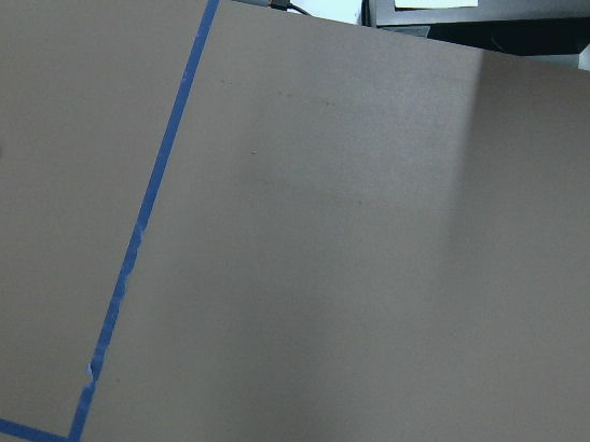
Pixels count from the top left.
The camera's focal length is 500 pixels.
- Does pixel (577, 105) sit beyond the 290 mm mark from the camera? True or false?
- True.
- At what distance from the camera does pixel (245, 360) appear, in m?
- Roughly 0.394 m.
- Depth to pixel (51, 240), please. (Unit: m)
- It's 0.425 m away.
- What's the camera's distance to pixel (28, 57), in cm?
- It's roughly 46.2 cm from the lens.
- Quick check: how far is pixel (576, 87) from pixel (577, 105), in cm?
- I'd say 1.6 cm.
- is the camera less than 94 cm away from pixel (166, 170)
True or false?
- True.
